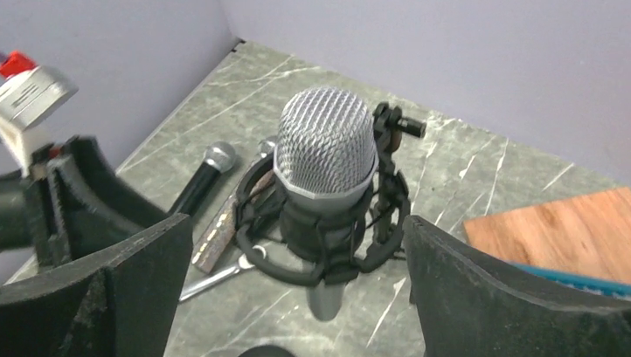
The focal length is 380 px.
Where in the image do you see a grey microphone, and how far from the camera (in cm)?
[323,167], 15.9 cm

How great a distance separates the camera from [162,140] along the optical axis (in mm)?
682

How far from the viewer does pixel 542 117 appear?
522mm

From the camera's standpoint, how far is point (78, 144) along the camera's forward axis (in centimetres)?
31.8

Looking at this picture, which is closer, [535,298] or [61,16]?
[535,298]

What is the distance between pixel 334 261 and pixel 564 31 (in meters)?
0.409

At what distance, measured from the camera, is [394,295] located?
1.611 ft

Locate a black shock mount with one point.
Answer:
[387,229]

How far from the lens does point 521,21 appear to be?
0.441 metres

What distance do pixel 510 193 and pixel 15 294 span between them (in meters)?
0.573

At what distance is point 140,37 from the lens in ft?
2.081

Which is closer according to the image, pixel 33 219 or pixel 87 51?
pixel 33 219

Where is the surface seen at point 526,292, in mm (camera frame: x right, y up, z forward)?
(40, -22, 72)

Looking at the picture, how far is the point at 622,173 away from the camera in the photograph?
0.513m

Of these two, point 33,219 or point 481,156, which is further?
point 481,156

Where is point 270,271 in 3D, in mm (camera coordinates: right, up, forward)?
(-22, -45, 187)

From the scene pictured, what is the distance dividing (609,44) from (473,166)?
22.0 centimetres

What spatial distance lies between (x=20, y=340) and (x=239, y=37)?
32.44 inches

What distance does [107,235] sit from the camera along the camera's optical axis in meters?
0.271
